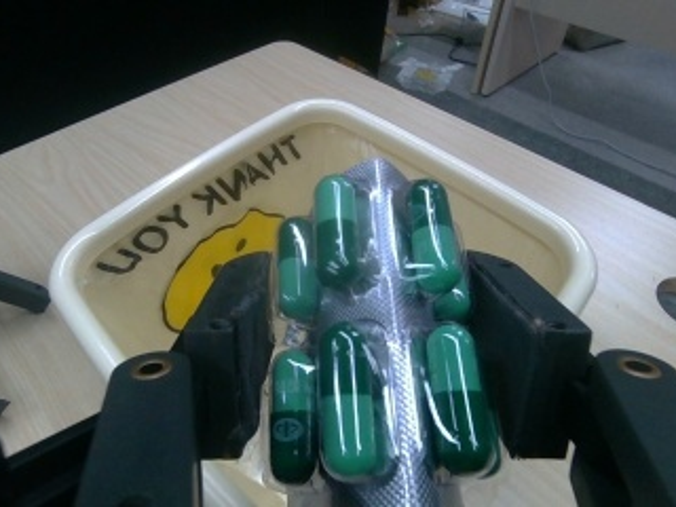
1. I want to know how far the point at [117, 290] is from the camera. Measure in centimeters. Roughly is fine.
19 centimeters
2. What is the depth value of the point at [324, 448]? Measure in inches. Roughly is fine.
3 inches
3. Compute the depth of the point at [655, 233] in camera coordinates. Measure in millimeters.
386 millimeters
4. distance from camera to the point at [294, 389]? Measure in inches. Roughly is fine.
3 inches
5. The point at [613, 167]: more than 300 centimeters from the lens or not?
no
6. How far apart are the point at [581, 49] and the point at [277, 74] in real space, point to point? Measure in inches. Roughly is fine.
79 inches
